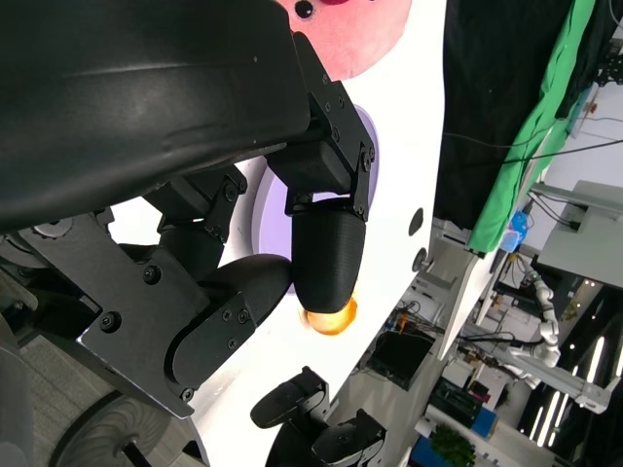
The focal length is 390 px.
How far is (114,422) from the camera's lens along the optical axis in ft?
4.013

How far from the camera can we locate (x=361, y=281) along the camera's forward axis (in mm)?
636

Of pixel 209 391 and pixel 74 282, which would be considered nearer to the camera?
pixel 74 282

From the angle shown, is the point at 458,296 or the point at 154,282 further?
the point at 458,296

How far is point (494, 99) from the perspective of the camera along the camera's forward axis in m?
0.829

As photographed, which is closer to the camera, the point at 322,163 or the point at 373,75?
the point at 322,163

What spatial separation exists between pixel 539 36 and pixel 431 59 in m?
0.360

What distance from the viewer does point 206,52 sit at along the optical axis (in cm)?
7.0

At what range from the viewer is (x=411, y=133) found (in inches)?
22.43

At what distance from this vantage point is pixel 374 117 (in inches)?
18.13

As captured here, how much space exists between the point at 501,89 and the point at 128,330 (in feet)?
2.978

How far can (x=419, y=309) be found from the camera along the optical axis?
103.85 inches

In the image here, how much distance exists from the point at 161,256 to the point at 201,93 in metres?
0.038

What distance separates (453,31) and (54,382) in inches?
51.67

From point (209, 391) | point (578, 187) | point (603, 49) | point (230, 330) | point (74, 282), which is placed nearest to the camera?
point (74, 282)

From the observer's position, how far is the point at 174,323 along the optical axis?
0.090 metres

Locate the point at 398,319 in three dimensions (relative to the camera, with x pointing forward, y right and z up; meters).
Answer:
(2.704, 0.572, -0.604)

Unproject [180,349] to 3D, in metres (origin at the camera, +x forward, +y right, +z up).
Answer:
(0.089, -0.032, -0.027)

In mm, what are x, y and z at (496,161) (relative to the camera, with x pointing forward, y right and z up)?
(914, 428, 173)

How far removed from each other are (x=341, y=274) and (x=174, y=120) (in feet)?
0.268

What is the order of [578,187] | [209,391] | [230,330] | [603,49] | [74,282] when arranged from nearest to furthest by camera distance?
[74,282], [230,330], [209,391], [603,49], [578,187]

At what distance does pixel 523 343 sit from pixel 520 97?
190.7 centimetres

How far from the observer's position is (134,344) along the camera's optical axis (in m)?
0.081
